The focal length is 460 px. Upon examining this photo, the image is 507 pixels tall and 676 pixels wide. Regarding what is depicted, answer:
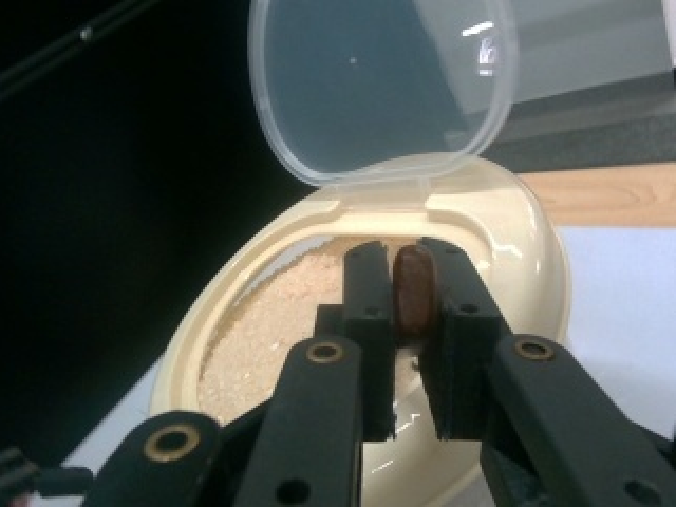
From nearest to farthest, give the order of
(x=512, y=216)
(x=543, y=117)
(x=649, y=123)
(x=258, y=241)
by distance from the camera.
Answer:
(x=512, y=216), (x=258, y=241), (x=649, y=123), (x=543, y=117)

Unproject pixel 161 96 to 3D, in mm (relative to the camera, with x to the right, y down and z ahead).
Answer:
(-421, -377, 1117)

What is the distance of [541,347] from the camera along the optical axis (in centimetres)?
7.1

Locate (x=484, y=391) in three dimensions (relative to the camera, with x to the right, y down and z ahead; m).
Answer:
(0.025, 0.024, 0.077)

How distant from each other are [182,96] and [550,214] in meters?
1.007

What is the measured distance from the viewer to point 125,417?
505 mm

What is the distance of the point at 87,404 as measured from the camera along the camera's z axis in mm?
1086

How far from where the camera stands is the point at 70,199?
3.328 feet

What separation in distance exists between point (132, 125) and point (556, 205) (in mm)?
984

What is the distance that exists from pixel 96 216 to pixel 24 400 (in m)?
0.418

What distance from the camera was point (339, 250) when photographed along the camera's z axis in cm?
25.7

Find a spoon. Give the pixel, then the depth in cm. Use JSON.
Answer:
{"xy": [415, 288], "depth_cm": 8.8}

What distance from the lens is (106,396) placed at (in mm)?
1110

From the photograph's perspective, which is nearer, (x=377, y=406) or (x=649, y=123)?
(x=377, y=406)

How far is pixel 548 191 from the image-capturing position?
0.434 meters

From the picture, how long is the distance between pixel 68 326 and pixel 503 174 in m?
1.095

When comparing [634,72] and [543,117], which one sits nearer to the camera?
[634,72]

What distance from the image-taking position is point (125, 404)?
523 millimetres
